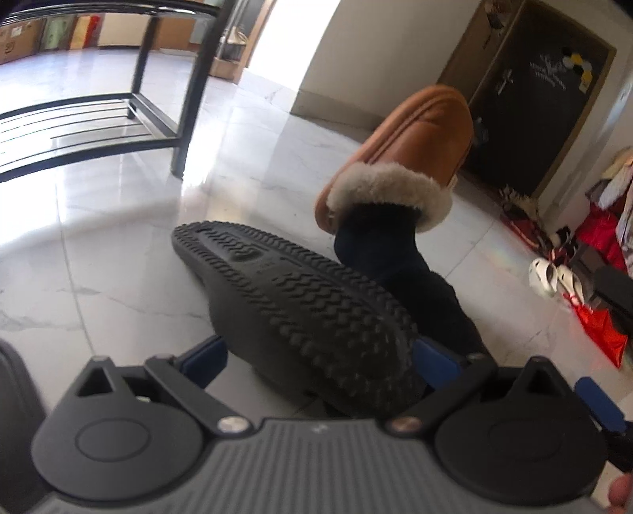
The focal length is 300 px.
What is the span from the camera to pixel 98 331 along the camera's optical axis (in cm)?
18.8

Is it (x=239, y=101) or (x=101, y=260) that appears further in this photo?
(x=239, y=101)

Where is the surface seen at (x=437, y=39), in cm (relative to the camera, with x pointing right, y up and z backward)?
(64.5, 123.9, -112.4)

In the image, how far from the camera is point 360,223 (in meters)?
0.335

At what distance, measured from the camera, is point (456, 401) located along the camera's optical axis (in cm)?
6.6

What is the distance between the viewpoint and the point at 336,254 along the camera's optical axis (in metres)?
0.390

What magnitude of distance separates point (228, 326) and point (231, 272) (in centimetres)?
4.1

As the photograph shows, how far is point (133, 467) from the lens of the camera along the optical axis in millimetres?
39

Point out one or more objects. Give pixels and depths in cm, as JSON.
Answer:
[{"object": "tan slipper", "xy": [415, 158], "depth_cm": 29.7}, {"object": "rack", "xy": [119, 119], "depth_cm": 46.1}, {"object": "black shoe", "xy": [293, 312], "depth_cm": 17.5}]

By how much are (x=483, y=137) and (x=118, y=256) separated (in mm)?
2633

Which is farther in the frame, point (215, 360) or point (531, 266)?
point (531, 266)

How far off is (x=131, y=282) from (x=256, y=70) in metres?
1.131

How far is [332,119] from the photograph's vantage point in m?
1.127

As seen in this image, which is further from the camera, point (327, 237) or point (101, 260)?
point (327, 237)

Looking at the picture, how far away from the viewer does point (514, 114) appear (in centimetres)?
186.7

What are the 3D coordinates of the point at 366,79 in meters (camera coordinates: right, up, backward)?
(0.211, 0.825, -1.075)

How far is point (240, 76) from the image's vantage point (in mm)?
1050

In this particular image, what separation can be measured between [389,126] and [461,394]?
323 millimetres
